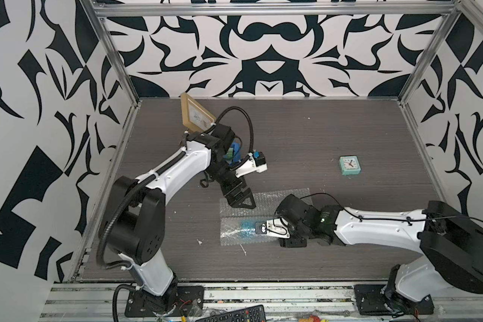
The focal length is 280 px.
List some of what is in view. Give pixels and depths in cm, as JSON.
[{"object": "black remote control", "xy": [240, 319], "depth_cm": 71.7}]
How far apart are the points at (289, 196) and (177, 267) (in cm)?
40.2
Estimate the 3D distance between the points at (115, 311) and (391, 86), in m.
1.238
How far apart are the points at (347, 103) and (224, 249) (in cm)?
79.5
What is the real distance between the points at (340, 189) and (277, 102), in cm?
45.6
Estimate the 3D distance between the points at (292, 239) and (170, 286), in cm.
32.0
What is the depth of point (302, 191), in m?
0.952
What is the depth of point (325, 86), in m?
1.228
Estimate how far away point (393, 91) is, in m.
1.263
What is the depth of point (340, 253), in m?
0.849
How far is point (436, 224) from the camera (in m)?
0.497
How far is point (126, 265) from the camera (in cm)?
51.3
